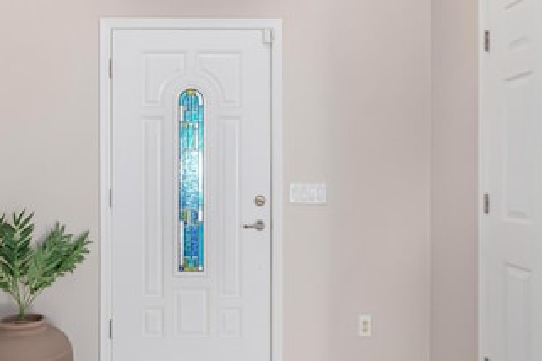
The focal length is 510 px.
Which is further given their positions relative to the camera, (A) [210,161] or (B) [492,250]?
(A) [210,161]

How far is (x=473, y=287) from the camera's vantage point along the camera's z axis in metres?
2.61

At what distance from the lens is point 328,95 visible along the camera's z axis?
2982 millimetres

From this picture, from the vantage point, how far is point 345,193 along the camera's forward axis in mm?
3006

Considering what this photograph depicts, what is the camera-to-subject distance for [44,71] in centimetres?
274

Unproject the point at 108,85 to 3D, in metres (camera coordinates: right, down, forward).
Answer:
(-0.93, -0.55, 2.79)

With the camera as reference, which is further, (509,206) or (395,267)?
(395,267)

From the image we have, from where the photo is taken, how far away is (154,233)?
113 inches

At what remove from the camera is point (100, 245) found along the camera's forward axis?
9.18 feet

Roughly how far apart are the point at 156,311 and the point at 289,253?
0.83 m

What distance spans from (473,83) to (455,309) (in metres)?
1.15

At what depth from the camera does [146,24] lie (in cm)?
281

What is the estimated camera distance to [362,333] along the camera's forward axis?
9.93ft

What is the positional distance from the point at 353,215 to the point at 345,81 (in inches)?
30.2

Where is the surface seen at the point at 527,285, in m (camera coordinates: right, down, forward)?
(1.01, 0.42, 2.21)

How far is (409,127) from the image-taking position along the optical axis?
306 cm

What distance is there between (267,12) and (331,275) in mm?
1559

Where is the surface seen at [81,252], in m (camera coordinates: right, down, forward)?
(-1.00, 0.38, 2.57)

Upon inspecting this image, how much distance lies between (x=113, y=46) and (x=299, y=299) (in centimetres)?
180

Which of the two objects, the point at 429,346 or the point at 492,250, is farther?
the point at 429,346

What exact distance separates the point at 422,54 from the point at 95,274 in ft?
7.43
